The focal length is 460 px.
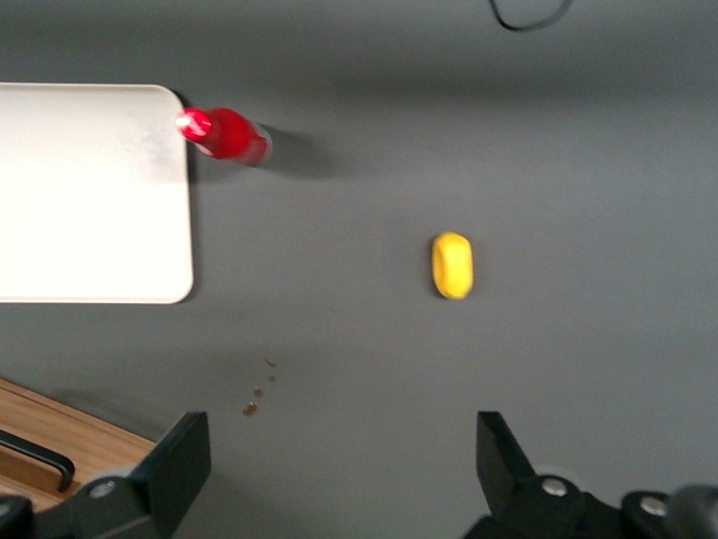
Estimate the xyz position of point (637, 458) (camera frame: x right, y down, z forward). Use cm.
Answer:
(39.7, 27.0, 63.8)

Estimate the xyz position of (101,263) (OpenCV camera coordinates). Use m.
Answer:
(-0.329, -0.008, 0.584)

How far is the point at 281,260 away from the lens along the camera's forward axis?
586 millimetres

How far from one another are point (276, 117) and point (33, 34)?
0.982 feet

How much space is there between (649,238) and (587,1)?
1.002ft

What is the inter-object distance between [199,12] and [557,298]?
22.48 inches

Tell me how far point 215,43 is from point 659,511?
23.59 inches

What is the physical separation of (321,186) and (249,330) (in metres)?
0.21

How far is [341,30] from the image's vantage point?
0.54 metres

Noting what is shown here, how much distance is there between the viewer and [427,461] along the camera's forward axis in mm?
636

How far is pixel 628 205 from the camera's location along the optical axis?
1.890 ft

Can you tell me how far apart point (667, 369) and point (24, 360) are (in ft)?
2.86

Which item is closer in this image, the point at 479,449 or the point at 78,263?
the point at 479,449

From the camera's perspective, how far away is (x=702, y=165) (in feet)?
1.86

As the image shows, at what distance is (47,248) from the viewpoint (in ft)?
1.90

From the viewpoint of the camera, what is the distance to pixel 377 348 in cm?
60.7

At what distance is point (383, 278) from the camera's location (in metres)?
0.59

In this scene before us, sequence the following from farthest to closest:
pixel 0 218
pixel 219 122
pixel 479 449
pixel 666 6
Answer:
pixel 0 218
pixel 666 6
pixel 219 122
pixel 479 449

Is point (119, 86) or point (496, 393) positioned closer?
point (119, 86)

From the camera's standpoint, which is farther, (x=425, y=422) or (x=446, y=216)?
(x=425, y=422)

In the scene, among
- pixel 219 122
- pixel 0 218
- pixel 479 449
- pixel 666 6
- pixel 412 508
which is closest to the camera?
pixel 479 449

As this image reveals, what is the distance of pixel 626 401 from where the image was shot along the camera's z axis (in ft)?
2.04

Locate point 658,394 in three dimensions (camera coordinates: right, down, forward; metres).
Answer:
(0.417, 0.174, 0.622)
